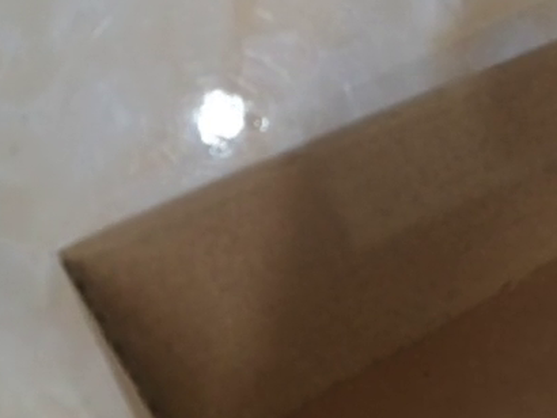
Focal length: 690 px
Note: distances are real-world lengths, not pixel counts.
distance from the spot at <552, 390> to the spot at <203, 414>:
6.4 cm
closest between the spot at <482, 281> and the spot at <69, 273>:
the spot at <69, 273>
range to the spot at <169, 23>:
12.6 cm
